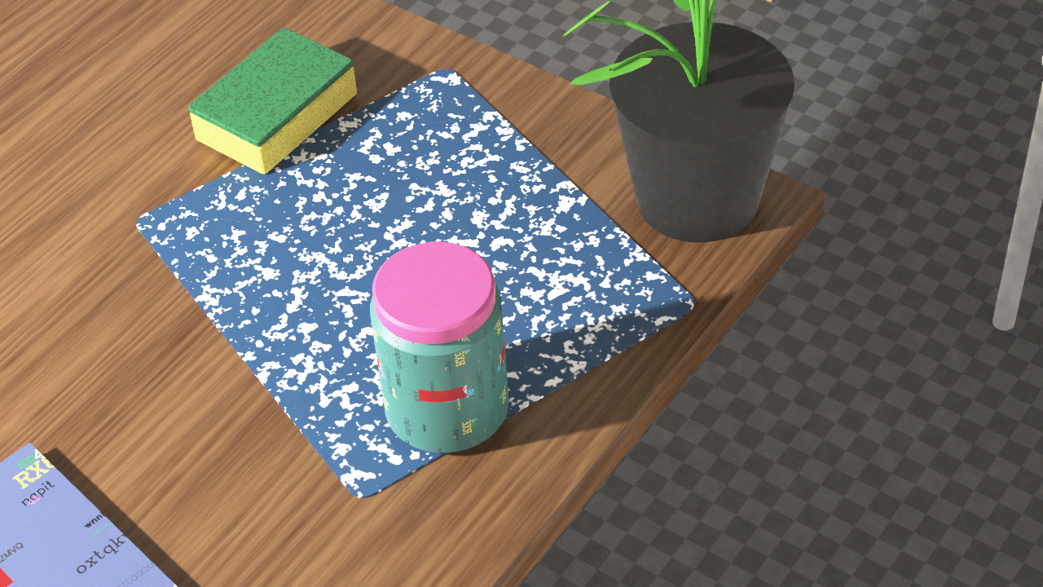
**Question:** Taking depth into account, what's the distance between the jar at <440, 346> and the surface at <274, 145>?
**Answer:** approx. 1.0ft

**Question:** Find the depth of the sponge at <273, 100>.
**Answer:** approx. 4.7ft

**Question:** By what amount is the surface at <783, 163> deeper than the jar at <440, 346>?
**Answer:** approx. 5.1ft

**Question:** From the camera, how far is the surface at <274, 145>?
**Answer:** approx. 4.7ft

**Question:** Depth reading at the surface at <61, 571>?
**Answer:** approx. 3.9ft

**Question:** The surface at <219, 200> — depth?
**Answer:** approx. 4.6ft

**Question:** Depth of the surface at <209, 520> from the viewer?
**Answer:** approx. 4.0ft

